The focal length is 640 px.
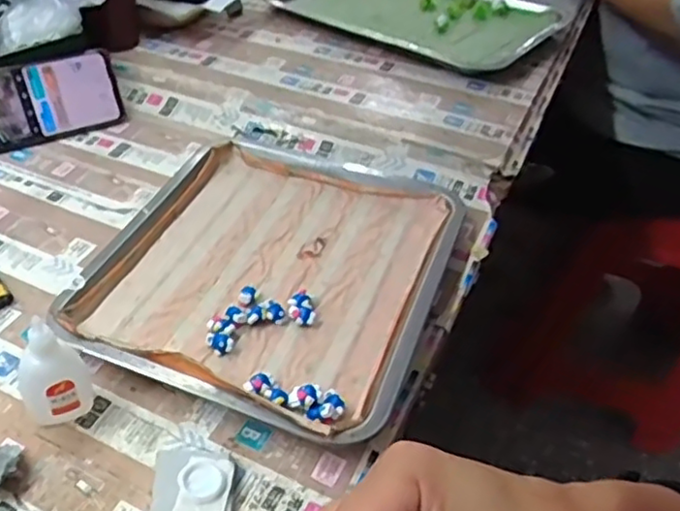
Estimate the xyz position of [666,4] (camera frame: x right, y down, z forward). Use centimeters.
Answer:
(34.1, -26.2, 79.6)

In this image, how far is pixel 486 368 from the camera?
4.275 feet

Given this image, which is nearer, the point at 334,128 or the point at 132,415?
the point at 132,415

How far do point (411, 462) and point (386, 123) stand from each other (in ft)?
1.590

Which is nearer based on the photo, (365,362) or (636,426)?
(365,362)

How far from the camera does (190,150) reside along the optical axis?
67.1 cm

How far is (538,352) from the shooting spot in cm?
129.0

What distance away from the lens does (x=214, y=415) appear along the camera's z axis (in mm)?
429

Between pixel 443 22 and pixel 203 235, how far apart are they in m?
0.443

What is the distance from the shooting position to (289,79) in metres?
0.744

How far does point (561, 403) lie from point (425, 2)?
2.573 ft

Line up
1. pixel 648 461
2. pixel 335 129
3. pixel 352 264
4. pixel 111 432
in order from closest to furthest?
pixel 111 432 < pixel 352 264 < pixel 335 129 < pixel 648 461

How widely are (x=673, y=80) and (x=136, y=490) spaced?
2.760 feet

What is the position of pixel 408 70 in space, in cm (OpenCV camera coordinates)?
(7.1, -20.4, 77.8)

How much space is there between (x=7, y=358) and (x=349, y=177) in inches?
13.76

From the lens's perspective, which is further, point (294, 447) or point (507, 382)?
point (507, 382)

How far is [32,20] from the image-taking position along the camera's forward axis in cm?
64.4

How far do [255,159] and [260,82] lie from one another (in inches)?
4.69

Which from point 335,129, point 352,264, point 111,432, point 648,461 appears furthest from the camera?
point 648,461

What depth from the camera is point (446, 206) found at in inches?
23.93

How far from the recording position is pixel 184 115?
0.707 m

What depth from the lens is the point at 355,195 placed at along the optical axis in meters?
0.631

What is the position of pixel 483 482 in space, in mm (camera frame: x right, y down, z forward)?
(57, 92, 261)
